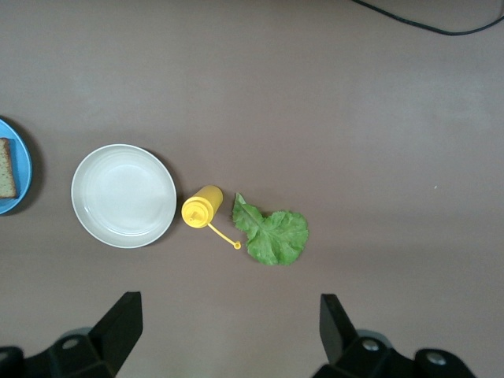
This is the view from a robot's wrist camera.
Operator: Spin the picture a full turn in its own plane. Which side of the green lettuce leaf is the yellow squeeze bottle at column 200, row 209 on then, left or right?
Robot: left
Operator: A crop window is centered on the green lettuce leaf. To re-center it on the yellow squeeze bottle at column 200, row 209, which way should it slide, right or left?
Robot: left
